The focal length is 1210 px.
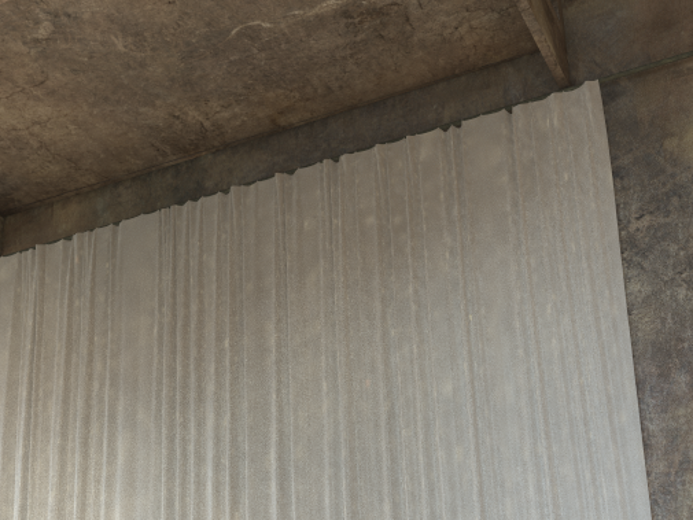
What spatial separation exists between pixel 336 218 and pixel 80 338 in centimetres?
339

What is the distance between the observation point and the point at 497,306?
11.9 metres

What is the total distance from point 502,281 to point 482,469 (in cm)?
192

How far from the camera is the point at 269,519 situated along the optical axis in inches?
476

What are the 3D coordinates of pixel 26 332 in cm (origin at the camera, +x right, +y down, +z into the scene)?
(-372, 88, 1463)

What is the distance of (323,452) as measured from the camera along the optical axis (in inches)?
478

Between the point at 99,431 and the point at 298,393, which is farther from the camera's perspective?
the point at 99,431

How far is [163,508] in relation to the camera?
12.6 m

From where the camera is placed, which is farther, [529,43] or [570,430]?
[529,43]

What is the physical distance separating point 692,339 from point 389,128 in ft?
14.3

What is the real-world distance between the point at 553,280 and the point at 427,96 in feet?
9.54

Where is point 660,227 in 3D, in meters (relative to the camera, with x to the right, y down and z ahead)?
(3.02, -0.33, 11.71)

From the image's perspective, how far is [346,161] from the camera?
1353 centimetres

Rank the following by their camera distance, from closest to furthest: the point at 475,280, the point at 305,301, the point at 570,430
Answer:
the point at 570,430 → the point at 475,280 → the point at 305,301

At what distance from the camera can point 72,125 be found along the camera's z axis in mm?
14268

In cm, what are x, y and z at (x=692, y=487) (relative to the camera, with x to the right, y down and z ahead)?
(308, 198, 1041)

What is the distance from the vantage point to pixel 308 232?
13.4m

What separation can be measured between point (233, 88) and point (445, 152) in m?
2.42

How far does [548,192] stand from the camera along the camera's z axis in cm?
1226

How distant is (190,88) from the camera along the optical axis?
541 inches

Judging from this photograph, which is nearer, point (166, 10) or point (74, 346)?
point (166, 10)

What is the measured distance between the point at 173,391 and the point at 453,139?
4.03 m

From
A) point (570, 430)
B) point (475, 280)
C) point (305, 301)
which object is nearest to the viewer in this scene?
point (570, 430)
